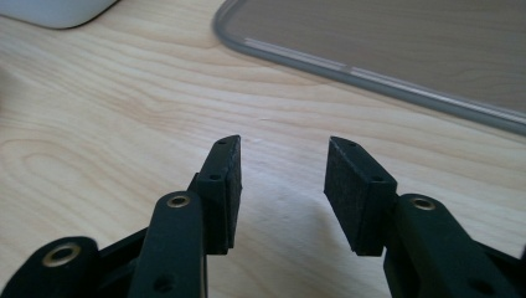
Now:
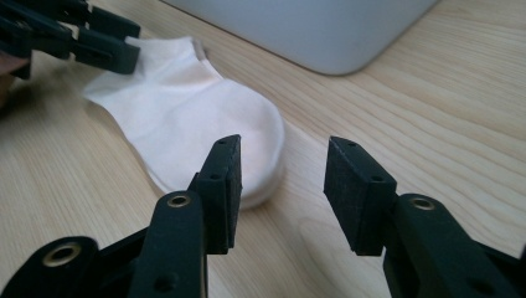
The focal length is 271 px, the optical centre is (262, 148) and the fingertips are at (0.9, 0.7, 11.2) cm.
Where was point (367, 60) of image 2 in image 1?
[99, 11]
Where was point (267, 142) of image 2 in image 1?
out of view
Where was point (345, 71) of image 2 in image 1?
[77, 23]
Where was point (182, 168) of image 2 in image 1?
out of view
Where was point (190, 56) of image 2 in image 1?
out of view
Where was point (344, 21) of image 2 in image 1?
out of view
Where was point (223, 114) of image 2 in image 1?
out of view
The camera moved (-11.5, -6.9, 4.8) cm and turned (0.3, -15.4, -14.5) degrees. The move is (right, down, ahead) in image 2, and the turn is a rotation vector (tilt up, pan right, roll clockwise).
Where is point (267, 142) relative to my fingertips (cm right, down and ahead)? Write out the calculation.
In image 1: out of view, so can't triangulate
Depth by eye ≈ 14.6 cm
Right of the camera = (x - centre x) × depth / focal length = (267 - 262) × 14.6 / 271 = 0.3 cm
Down from the camera = (y - centre y) × depth / focal length = (142 - 148) × 14.6 / 271 = -0.3 cm
Offset = (right, down, depth) - fingertips = (0.3, -0.3, 14.6) - (0.9, 0.7, 11.2) = (-0.6, -1.0, 3.4) cm
Between the fingers? no
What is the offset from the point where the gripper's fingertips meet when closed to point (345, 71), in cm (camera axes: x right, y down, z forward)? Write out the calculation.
In image 1: (77, 23)
Lens distortion: small
Corrected for the turn = (77, 23) rotated by (-0.3, 15.4, 14.5) degrees = (200, 10)
Shift in x = 200 - 345 = -145 px
Pixels from centre = 200 - 262 = -62 px
Depth = (focal length × move right - pixels from centre × move ahead) / shift = (271 × (-11.5) - (-62) × 4.8) / (-145) = (-3116.5 - (-297.6)) / (-145) = -2818.9 / (-145) = 19.4 cm
Right of the camera = (x - centre x) × depth / focal length = (345 - 262) × 19.4 / 271 = 5.9 cm
Down from the camera = (y - centre y) × depth / focal length = (71 - 148) × 19.4 / 271 = -5.5 cm
Offset = (right, down, depth) - fingertips = (5.9, -5.5, 19.4) - (0.9, 0.7, 11.2) = (5.0, -6.2, 8.2) cm
Between the fingers? no
